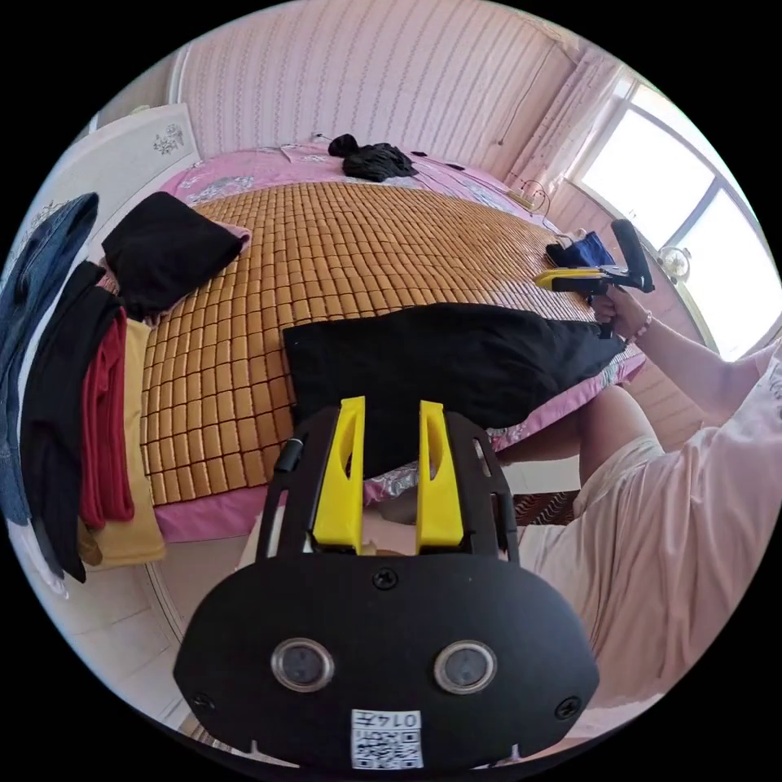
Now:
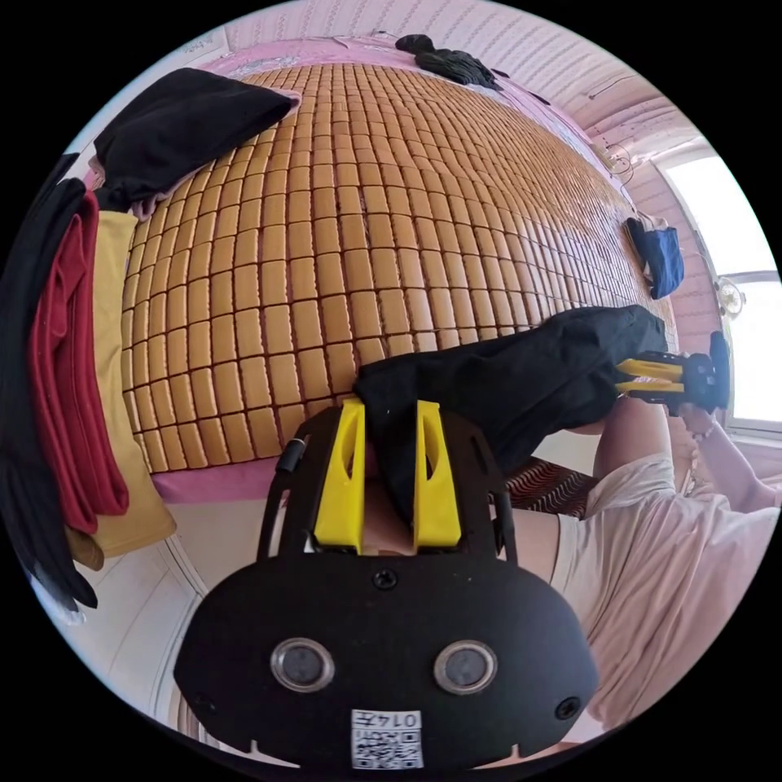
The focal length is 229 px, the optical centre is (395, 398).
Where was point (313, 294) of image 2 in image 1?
[265, 378]
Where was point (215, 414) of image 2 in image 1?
[203, 459]
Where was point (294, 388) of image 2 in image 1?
[254, 440]
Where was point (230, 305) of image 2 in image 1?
[214, 389]
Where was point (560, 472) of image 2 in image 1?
[544, 497]
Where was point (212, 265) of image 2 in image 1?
[202, 364]
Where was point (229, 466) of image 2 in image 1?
[211, 498]
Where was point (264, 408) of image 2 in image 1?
[235, 454]
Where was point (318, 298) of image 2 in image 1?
[268, 381]
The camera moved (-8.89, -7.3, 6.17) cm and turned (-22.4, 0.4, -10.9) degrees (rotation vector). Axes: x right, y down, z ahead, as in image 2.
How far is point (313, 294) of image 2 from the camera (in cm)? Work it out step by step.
Same point in image 1: (265, 378)
Lens distortion: too large to triangulate
Depth by eye ~ 18.5 cm
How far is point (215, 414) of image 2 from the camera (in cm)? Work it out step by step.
Same point in image 1: (203, 459)
Lens distortion: too large to triangulate
Depth by eye ~ 16.4 cm
